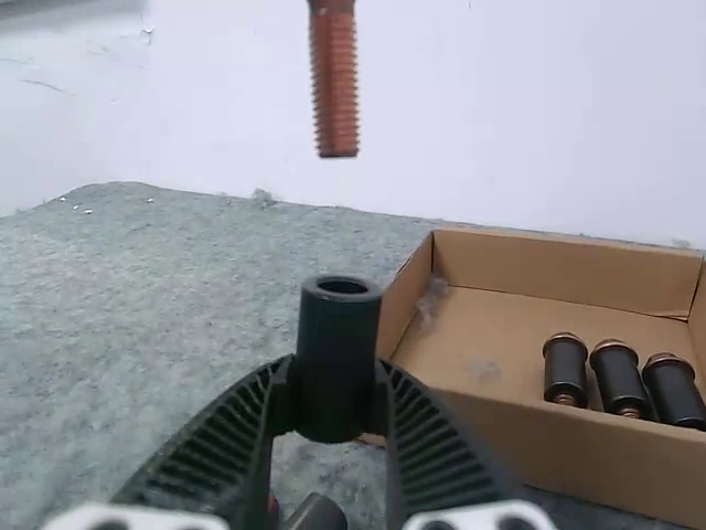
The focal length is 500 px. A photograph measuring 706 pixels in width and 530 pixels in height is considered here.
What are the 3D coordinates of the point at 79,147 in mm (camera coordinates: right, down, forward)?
(-364, -152, 639)

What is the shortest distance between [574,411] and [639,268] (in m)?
0.16

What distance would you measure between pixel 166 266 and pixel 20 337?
113 millimetres

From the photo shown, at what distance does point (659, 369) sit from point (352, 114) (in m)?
0.20

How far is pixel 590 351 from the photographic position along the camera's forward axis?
0.28 meters

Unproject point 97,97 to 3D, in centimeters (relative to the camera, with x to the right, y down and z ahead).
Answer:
(-31.6, -20.0, 59.3)

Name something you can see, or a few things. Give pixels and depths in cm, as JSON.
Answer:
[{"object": "box", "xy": [502, 330], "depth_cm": 30.2}, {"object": "black sleeve", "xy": [337, 351], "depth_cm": 11.0}]

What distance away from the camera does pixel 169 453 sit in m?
0.08

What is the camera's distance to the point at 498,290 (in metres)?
0.34

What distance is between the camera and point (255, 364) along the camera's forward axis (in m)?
0.28

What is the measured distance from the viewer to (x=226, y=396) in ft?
0.33

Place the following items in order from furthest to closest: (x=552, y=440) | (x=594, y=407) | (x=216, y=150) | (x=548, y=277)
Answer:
(x=216, y=150) → (x=548, y=277) → (x=594, y=407) → (x=552, y=440)

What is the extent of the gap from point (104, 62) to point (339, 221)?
34.3cm

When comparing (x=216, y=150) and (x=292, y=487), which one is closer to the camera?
(x=292, y=487)

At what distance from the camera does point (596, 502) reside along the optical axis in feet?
0.63

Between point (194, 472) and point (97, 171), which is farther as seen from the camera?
point (97, 171)

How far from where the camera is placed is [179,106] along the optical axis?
54.7 centimetres

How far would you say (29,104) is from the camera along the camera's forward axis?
650 millimetres
